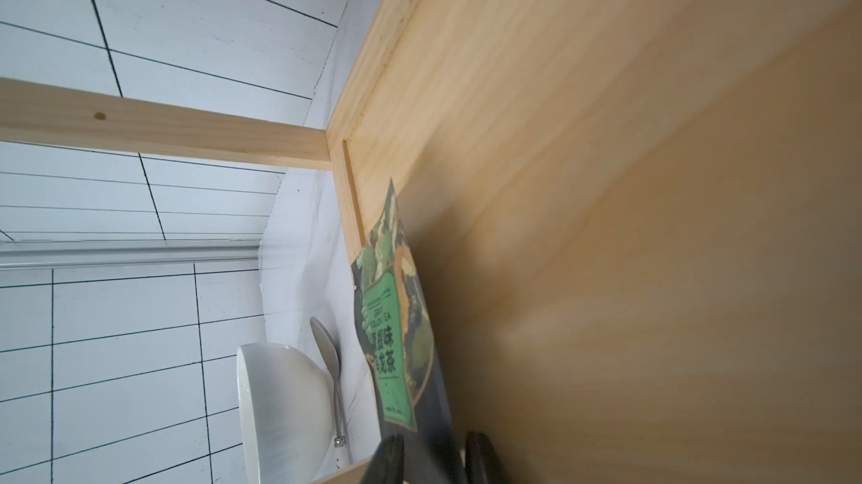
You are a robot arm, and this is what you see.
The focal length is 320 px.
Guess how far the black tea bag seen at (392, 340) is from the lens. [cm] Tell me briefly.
Maybe 11.0cm.
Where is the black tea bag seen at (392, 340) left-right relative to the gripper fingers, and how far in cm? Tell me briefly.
Maybe 1.5cm left.
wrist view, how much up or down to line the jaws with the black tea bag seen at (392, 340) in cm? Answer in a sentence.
I'd say 1.8cm up.
